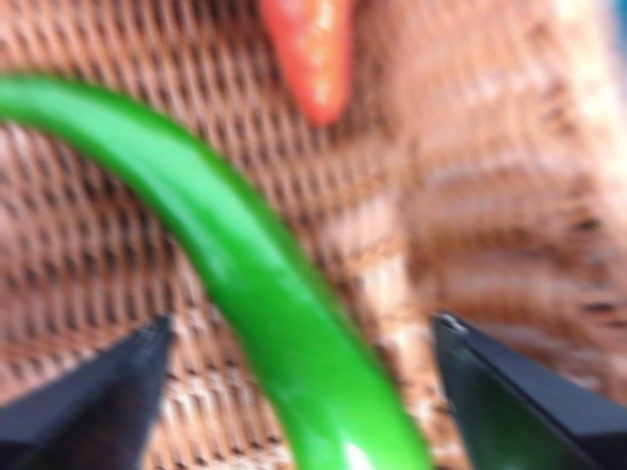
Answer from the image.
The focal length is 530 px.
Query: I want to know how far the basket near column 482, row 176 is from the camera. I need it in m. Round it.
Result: 0.13 m
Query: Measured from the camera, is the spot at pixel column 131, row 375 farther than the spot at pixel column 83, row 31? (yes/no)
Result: no
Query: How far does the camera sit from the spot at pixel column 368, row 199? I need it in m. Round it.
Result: 0.15 m
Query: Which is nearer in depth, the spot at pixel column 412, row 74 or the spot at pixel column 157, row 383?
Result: the spot at pixel column 157, row 383
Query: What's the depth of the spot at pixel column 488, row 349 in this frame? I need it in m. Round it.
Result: 0.09 m
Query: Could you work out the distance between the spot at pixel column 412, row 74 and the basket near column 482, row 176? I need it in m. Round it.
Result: 0.03 m
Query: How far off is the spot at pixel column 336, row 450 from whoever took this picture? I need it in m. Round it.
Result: 0.12 m
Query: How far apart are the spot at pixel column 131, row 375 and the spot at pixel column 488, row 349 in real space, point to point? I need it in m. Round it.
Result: 0.06 m
